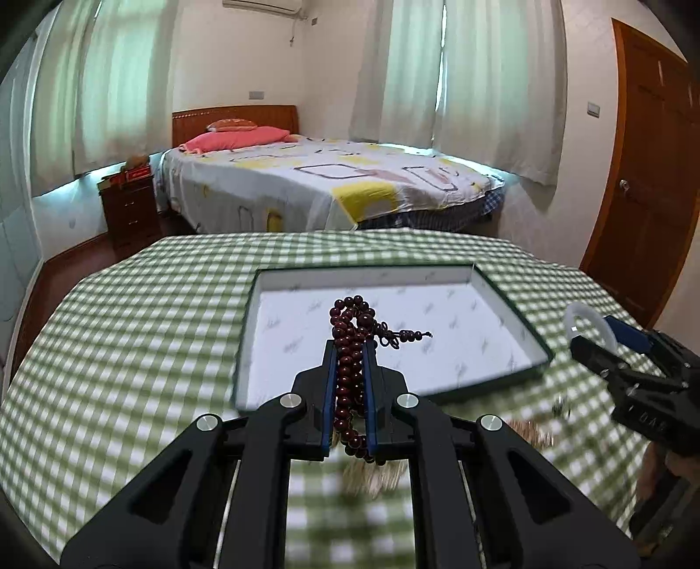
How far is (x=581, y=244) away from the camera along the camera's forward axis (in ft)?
4.113

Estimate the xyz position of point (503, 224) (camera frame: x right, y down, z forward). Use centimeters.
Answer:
(105.7, -39.9, 161.6)

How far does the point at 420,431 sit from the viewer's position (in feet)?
0.202

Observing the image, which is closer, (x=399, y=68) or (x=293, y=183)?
(x=293, y=183)

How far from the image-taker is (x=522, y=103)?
1.127m

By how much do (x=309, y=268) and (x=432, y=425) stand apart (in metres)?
0.316

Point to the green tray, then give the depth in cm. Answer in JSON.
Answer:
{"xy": [503, 381], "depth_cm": 22.4}

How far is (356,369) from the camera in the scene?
0.107 m

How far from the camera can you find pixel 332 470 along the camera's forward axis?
0.173 metres

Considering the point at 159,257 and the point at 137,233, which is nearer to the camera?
the point at 159,257

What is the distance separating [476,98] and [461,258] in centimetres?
153.9

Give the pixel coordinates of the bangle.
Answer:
[588, 313]

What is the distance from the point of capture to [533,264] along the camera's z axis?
0.515 metres

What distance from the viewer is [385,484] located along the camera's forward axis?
16.2 centimetres

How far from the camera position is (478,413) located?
0.219 metres

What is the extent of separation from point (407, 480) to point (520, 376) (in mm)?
158

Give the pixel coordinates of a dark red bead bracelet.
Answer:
(352, 324)

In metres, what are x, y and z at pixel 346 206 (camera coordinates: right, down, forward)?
(-0.009, -0.172, 0.601)

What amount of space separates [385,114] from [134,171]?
195.7 centimetres

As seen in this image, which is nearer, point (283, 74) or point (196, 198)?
point (196, 198)
